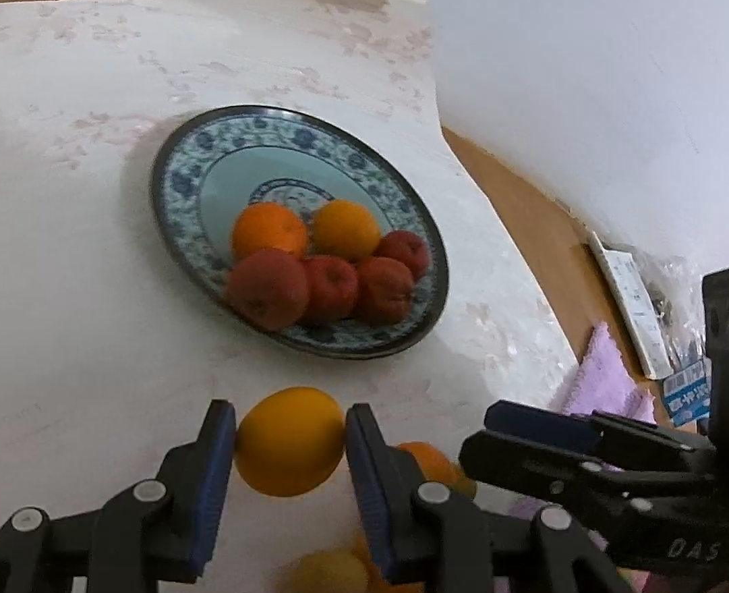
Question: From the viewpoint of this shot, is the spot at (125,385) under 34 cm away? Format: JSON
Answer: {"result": true}

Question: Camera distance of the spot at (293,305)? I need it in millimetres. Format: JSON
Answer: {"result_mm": 156}

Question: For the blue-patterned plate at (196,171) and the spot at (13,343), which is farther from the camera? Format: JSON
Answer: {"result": "blue-patterned plate at (196,171)"}

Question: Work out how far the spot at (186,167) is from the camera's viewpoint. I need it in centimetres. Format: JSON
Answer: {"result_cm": 19.8}

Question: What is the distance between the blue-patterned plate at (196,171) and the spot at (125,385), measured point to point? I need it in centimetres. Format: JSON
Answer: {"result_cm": 12.2}

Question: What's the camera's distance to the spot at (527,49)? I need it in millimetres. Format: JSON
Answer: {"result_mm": 359}

